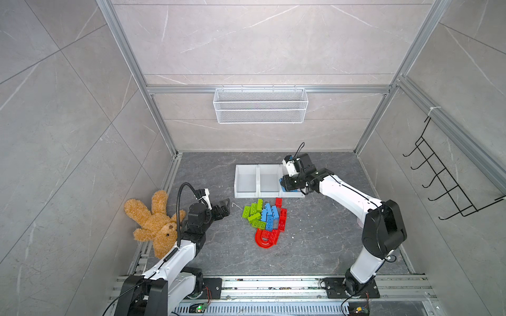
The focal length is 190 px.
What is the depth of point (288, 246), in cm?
85.8
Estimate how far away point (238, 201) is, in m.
1.00
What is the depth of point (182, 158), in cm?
120.3
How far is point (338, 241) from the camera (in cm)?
87.1
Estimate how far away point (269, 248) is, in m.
0.85
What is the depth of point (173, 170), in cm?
116.9
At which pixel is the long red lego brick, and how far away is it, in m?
(283, 214), 0.920 m
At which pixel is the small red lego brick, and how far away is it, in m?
(278, 201), 0.983 m
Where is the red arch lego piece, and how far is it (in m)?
(267, 245), 0.862 m
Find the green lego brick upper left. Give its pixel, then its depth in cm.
(246, 209), 97.0 cm
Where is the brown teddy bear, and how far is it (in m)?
(159, 228), 0.823 m
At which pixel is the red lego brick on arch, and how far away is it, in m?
(273, 235), 0.857 m
